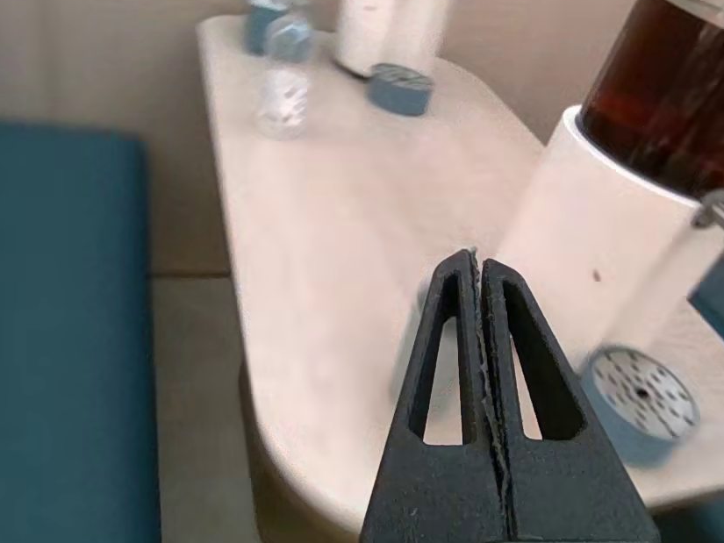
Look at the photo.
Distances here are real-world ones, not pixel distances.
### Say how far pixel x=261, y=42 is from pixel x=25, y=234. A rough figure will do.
The actual distance between pixel x=261, y=42 and pixel x=25, y=234 is close to 58 centimetres.

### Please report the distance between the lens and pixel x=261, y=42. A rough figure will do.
The distance between the lens and pixel x=261, y=42 is 121 centimetres.

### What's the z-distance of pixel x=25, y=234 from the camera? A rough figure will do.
The distance between the lens and pixel x=25, y=234 is 109 centimetres.

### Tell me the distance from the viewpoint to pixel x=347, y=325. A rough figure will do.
The distance between the lens and pixel x=347, y=325 is 62 centimetres.

